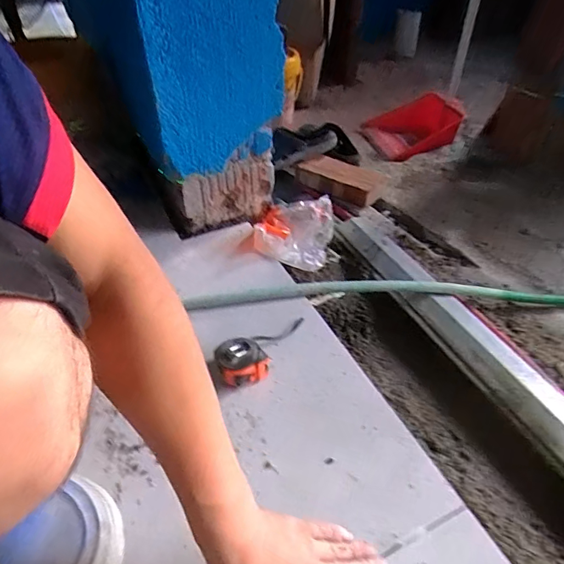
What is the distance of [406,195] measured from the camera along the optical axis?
3.784 ft

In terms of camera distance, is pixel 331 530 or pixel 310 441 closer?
pixel 331 530

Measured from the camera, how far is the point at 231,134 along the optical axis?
0.768 m

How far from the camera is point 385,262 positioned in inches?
33.26

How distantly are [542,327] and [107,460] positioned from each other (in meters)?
0.726

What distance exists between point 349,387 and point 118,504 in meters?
0.309

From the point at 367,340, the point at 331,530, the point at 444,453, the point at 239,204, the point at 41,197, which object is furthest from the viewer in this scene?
the point at 239,204

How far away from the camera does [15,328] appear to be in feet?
0.479

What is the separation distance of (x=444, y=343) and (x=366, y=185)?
0.500 metres

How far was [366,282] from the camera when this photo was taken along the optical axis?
74.1cm

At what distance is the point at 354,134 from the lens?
4.690 ft

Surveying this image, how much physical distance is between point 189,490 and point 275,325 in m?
0.367

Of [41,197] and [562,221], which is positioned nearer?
[41,197]

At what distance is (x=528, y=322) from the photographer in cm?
78.2

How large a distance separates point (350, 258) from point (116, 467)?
1.813 feet

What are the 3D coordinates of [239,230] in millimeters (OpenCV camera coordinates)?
(-83, -101, 854)

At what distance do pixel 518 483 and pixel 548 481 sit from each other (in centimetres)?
3.5

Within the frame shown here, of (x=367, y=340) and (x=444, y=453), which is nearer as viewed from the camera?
(x=444, y=453)

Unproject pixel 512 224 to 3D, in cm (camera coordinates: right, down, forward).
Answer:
(56.2, -14.0, 106.9)

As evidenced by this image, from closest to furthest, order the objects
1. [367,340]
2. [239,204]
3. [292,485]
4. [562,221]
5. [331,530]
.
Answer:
[331,530] → [292,485] → [367,340] → [239,204] → [562,221]

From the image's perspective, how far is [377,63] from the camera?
2062mm

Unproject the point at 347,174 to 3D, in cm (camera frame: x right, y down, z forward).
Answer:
(16.6, -27.1, 110.8)

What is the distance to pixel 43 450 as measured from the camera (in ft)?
0.520
